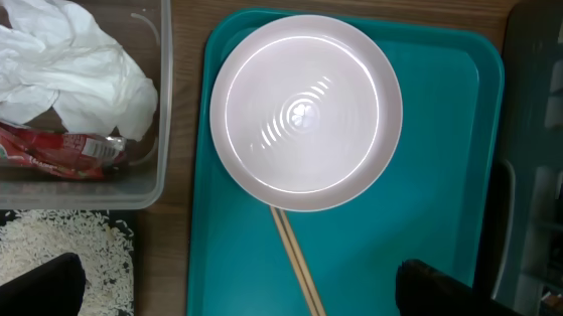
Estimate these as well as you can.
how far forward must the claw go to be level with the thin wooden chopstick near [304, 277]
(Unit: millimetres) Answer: 186 millimetres.
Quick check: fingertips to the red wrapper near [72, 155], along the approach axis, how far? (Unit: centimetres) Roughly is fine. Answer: 20 centimetres.
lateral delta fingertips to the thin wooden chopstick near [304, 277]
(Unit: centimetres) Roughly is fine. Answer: Right by 7 centimetres.
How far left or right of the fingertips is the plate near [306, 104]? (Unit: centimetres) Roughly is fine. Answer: Right by 6 centimetres.
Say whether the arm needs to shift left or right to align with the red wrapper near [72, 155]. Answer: Left.
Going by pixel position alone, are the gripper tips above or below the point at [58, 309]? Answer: Above.
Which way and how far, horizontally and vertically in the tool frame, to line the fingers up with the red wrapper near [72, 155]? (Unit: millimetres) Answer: Left by 157 millimetres and down by 60 millimetres.
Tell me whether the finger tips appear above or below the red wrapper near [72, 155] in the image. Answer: Below.
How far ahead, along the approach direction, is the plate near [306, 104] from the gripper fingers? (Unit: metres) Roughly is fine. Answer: 0.25 metres.
